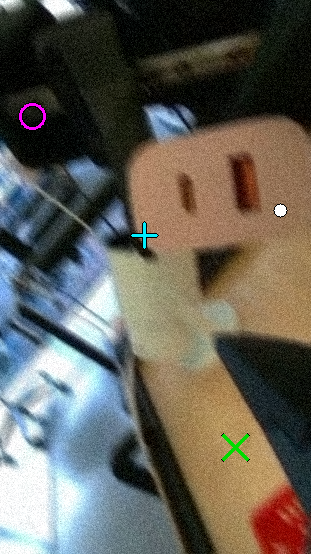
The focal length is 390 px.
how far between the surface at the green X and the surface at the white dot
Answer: 14.4 in
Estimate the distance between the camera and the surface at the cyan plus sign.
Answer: 3.7 in
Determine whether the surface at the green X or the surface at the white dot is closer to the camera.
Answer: the surface at the white dot
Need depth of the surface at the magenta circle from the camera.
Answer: 6.9 in
